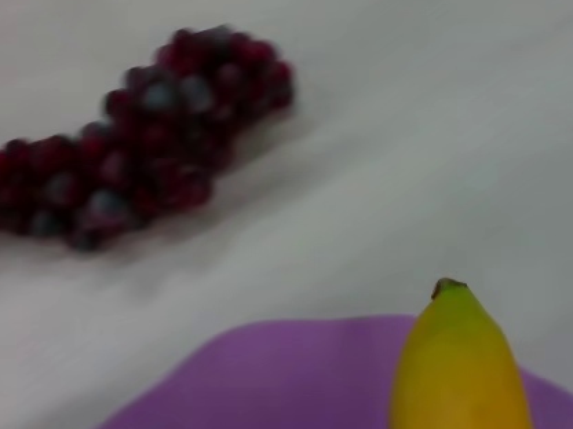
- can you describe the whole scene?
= a blurry bunch of dark red grapes lies on a whitish surface at the upper left. along the bottom there's something flat and purple, and in front of it a yellow object with a greenish top and a brown tip pokes up. the right side is mostly empty.
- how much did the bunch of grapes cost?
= can't tell from the photo
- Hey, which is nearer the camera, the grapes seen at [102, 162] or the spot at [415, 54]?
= grapes seen at [102, 162]
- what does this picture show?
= a bunch of dark red grapes on a pale surface, with a purple object and the tip of a yellow, green-topped object at the bottom.
